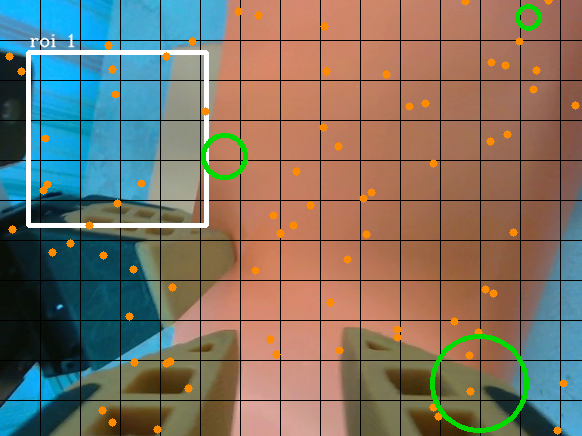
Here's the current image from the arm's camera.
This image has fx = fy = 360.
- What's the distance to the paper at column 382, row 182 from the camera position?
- 13.4 cm
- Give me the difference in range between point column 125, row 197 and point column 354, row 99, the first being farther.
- 32.0 cm
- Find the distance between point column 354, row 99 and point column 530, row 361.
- 13.7 cm
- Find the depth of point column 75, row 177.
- 59.4 cm
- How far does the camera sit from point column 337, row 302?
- 14.1 cm
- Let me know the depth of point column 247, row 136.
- 15.2 cm
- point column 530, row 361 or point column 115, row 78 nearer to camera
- Point column 530, row 361
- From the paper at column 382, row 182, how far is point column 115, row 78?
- 50.5 cm
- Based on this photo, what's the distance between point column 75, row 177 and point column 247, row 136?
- 55.7 cm
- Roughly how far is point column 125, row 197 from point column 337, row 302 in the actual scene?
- 39.2 cm
